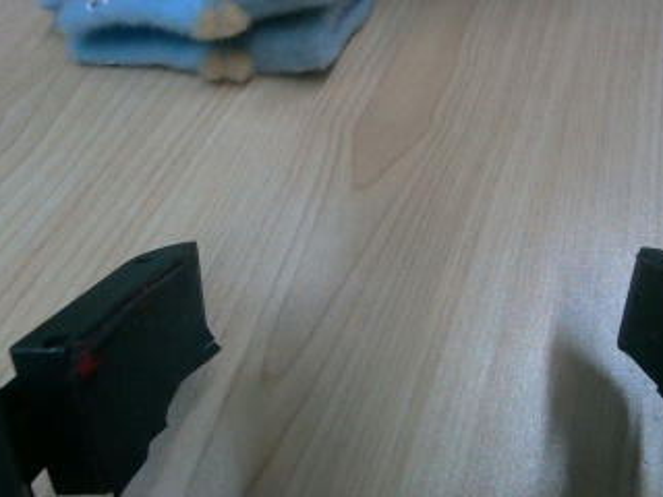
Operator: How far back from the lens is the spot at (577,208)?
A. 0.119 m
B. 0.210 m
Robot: A
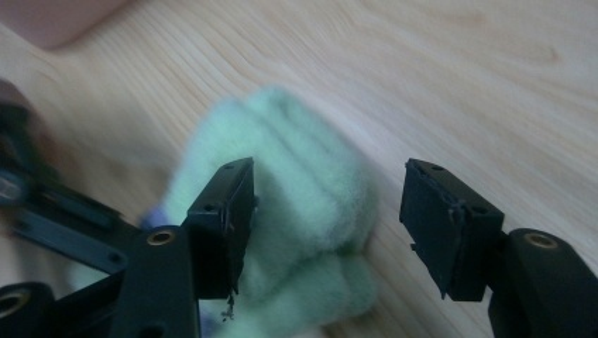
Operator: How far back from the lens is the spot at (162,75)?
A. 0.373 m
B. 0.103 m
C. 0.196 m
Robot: C
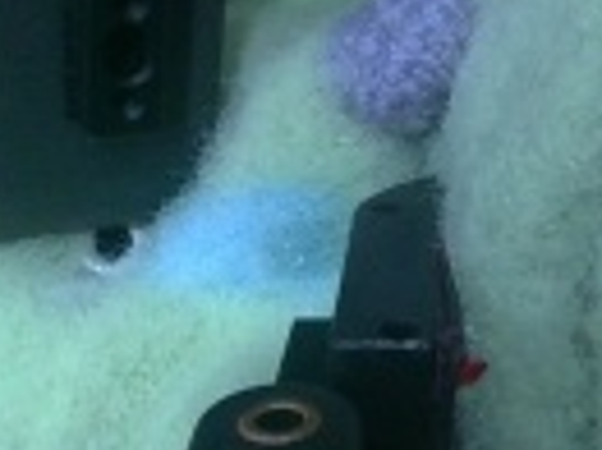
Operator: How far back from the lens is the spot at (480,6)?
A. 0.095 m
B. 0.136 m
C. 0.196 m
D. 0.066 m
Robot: A
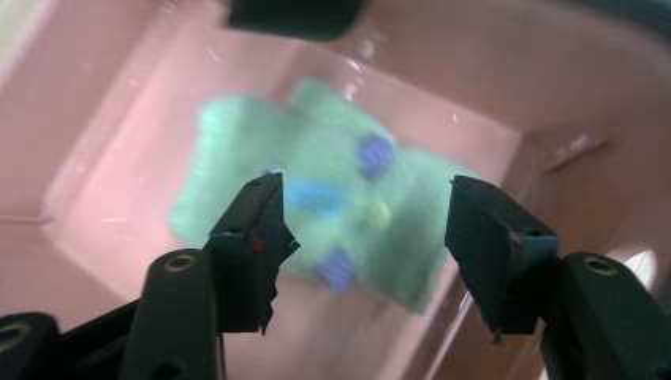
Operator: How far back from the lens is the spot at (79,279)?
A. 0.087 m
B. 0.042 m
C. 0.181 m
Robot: C
